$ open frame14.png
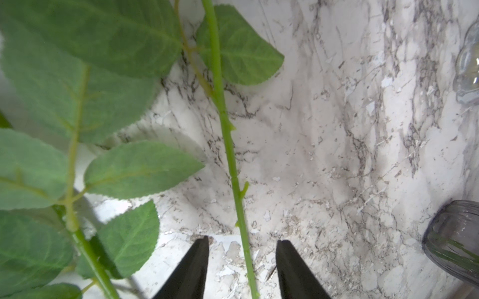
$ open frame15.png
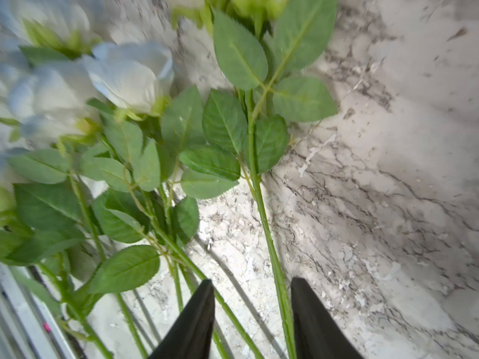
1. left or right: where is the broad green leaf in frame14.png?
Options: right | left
left
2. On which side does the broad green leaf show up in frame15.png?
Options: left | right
left
